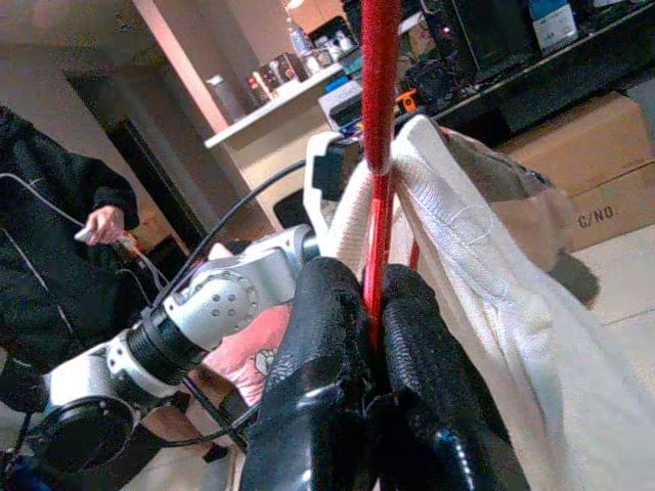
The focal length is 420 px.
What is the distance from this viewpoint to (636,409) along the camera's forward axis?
146 mm

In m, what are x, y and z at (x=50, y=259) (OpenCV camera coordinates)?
(-0.684, 0.045, 1.017)

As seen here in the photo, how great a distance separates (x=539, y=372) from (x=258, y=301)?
237mm

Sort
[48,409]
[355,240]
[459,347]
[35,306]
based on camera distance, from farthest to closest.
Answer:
[35,306]
[48,409]
[355,240]
[459,347]

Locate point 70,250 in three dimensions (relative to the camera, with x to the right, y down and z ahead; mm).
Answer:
(-650, 23, 1041)

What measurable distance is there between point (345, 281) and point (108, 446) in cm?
32.5

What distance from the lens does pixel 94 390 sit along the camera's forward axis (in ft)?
1.018

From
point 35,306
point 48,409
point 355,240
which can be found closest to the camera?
point 355,240

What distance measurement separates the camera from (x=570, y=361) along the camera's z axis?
0.455 feet

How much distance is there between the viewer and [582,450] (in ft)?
0.502

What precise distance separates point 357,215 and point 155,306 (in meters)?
0.283

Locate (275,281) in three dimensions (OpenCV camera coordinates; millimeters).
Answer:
(-43, 34, 343)

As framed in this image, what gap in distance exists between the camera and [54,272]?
1.016m

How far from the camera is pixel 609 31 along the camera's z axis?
1.099m

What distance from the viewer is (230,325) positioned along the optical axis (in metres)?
0.344

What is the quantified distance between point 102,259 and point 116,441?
888 mm

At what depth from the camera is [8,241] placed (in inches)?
38.80

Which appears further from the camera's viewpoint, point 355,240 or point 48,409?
point 48,409

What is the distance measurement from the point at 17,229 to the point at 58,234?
0.084m

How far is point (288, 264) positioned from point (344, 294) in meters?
0.267

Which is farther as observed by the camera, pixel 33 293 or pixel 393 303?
pixel 33 293

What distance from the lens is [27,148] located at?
1.025 meters
